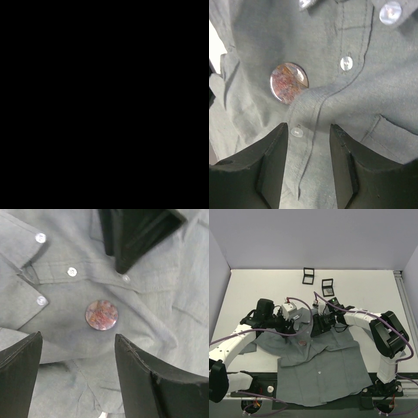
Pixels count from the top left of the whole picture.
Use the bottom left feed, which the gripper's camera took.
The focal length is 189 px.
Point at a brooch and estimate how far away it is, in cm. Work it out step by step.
Pixel: (101, 315)
Edge pixels: (84, 315), (118, 315)
Size in the image = 118 - 84 = 34 px
True size ~ 4.3 cm
Depth = focal length * true size / size in the image = 189 * 4.3 / 34 = 23.9 cm
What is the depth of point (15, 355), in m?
0.095
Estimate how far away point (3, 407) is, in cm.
8.0
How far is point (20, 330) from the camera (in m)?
0.242
